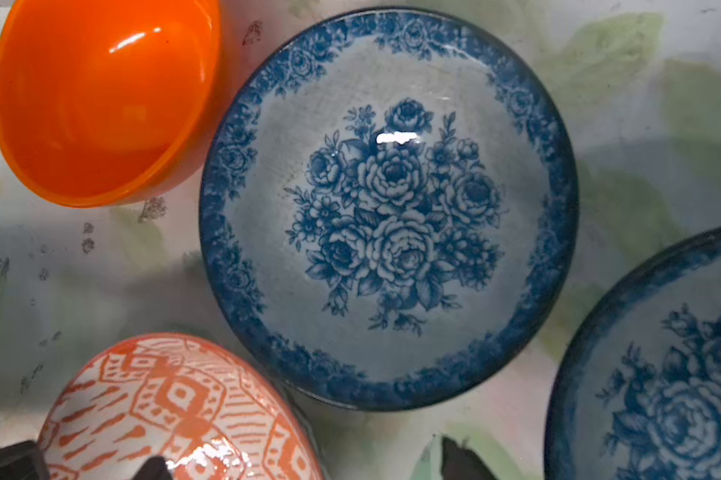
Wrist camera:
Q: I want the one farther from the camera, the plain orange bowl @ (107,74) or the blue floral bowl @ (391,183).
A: the plain orange bowl
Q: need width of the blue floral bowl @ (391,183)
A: 115 mm
